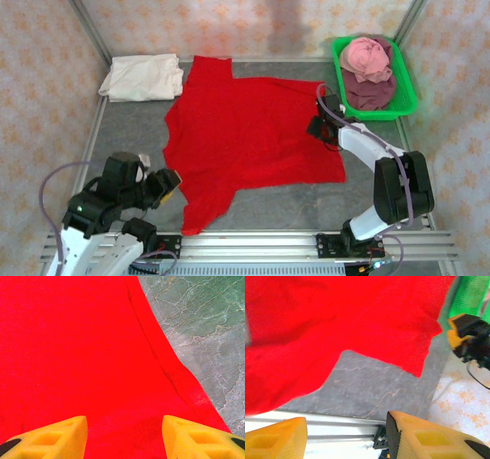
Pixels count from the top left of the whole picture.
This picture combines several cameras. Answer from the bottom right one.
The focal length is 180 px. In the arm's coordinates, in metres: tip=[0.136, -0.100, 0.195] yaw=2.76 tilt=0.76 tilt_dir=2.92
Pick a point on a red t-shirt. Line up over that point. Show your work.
Red t-shirt: pixel (337, 304)
Where the gripper would land: (246, 348)
Error right in the image ≈ 0.144 m
Error up in the image ≈ 0.045 m
Image right, in the arm's axes = (cos(yaw), sin(yaw)) = (cos(2.76), sin(2.76)) = (-0.928, 0.372)
Image up, in the arm's axes = (-sin(yaw), cos(yaw)) = (-0.372, -0.928)
Move = error right × image right + error up × image up = 0.144 × (-0.928, 0.372) + 0.045 × (-0.372, -0.928) = (-0.150, 0.012) m
New position = tip + move = (0.136, -0.100) + (-0.150, 0.012) = (-0.014, -0.088) m
Length of the move = √((-0.150)² + 0.012²) = 0.150 m
Lined up already (within 0.02 m)? 0.150 ≥ 0.02, so no
